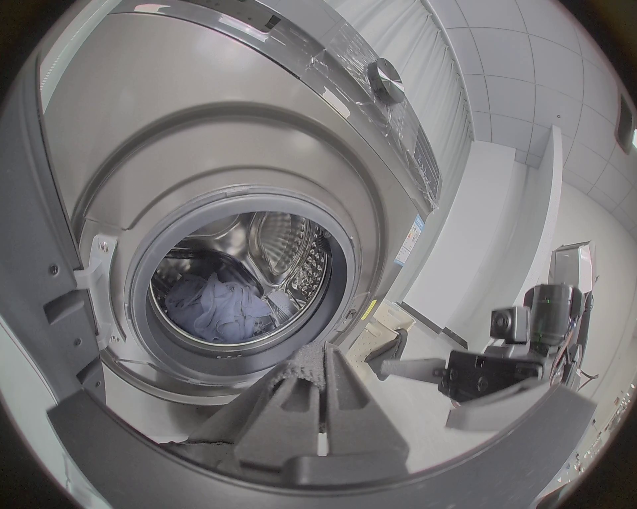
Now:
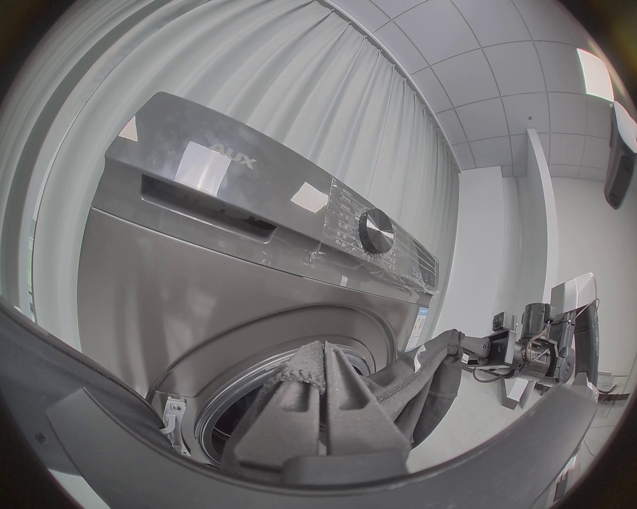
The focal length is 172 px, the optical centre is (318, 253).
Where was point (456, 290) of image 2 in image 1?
[441, 251]
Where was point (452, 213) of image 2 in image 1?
[455, 176]
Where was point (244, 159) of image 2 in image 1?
out of view
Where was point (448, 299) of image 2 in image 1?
[431, 258]
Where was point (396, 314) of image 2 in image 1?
[394, 200]
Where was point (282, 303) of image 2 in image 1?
[267, 97]
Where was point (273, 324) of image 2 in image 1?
[250, 130]
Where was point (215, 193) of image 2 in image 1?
out of view
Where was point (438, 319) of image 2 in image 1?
[417, 274]
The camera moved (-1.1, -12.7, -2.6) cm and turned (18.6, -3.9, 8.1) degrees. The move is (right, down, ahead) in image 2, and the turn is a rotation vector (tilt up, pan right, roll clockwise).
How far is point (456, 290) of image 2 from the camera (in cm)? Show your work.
Match in image 1: (441, 251)
Lens distortion: too large to triangulate
Depth ≈ 185.9 cm
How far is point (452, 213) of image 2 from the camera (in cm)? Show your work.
Match in image 1: (455, 176)
Lens distortion: too large to triangulate
Depth ≈ 194.7 cm
